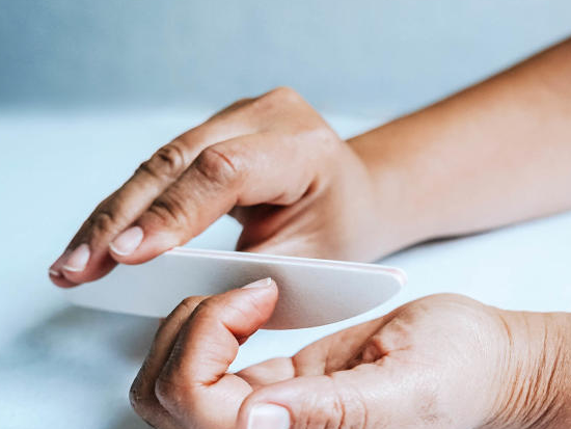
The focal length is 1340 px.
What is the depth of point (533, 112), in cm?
71.2
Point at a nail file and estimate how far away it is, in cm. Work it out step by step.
Location: (239, 269)
Endpoints: (64, 291), (401, 285)
Span in pixels = √((401 − 64)² + (291 − 285)²) = 337 px
Physical span ≈ 13.5 cm
Distance = focal length × physical span / span in pixels = 1340 × 13.5 / 337 = 53.7 cm
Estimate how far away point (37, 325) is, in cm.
63.3
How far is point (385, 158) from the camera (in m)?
0.67
